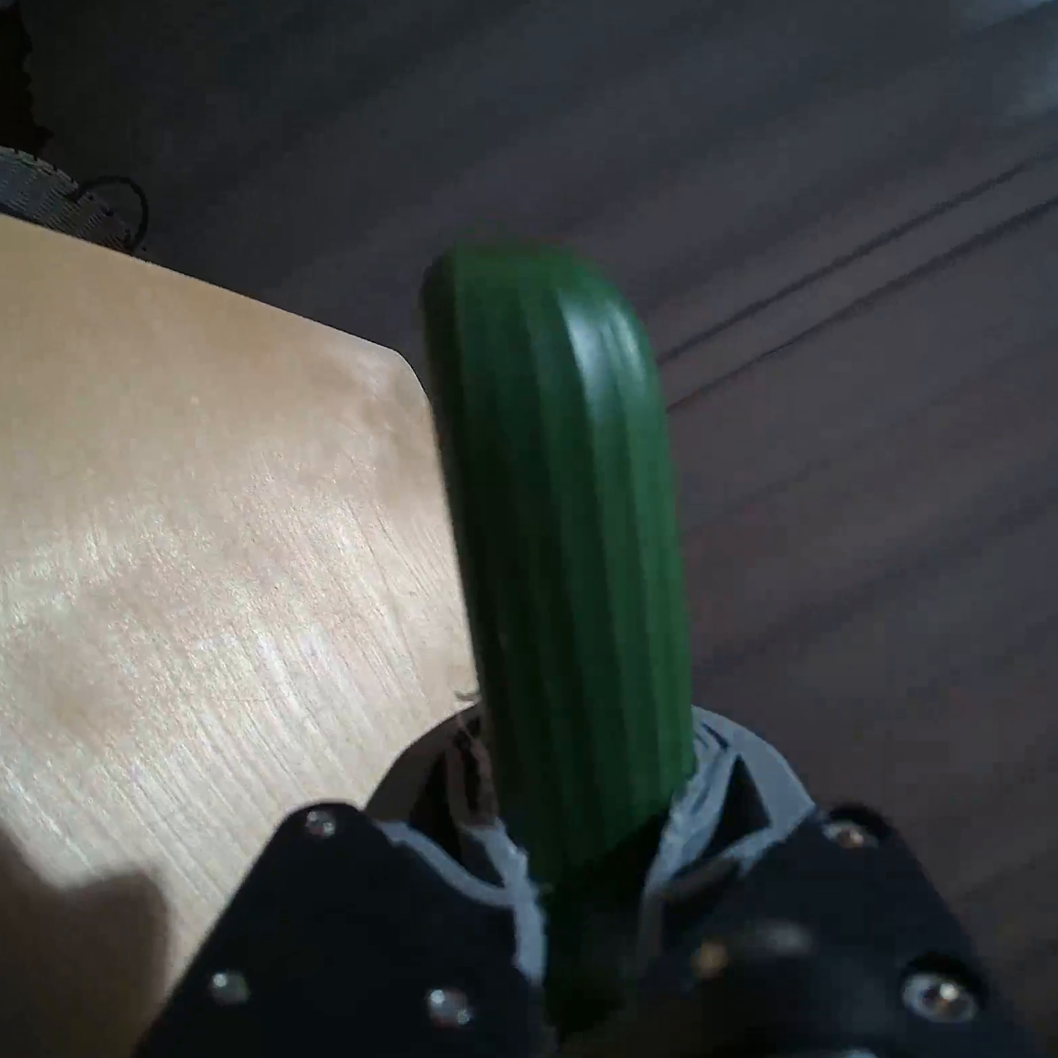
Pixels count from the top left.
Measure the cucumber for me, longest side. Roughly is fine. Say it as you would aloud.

Eight centimetres

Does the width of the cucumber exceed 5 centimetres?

Nope

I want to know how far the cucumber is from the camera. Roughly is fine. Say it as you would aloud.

Seven centimetres

